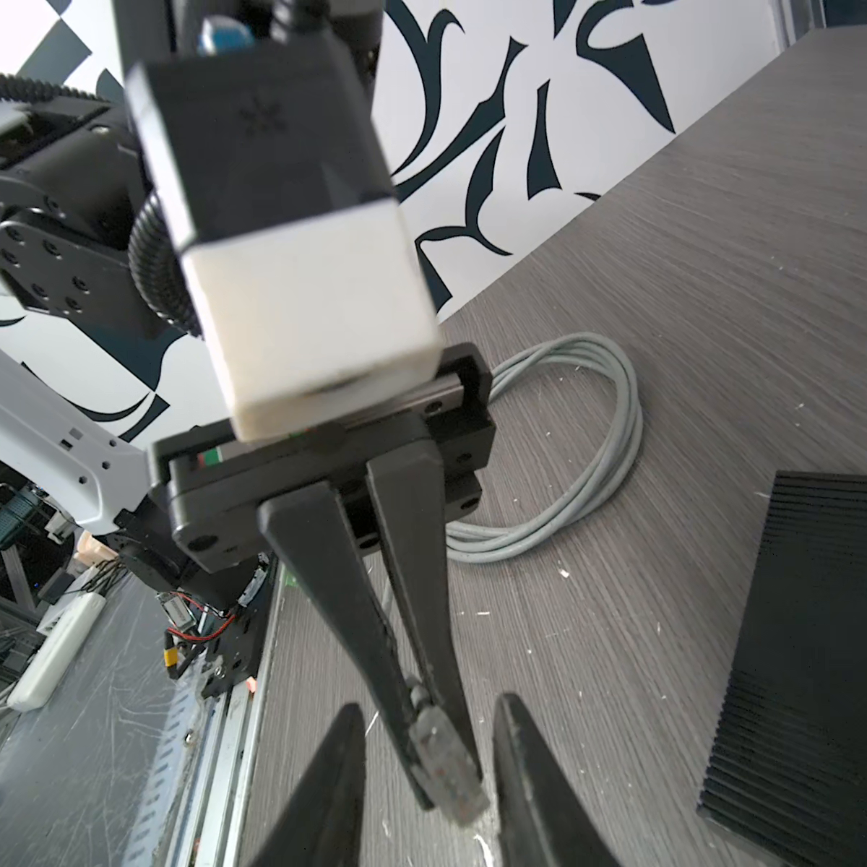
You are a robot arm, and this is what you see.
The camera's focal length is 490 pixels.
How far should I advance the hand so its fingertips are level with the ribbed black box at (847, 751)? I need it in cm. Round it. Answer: 3 cm
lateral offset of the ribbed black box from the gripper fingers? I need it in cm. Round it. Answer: 14 cm right
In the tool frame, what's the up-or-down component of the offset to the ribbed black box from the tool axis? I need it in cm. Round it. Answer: 7 cm down
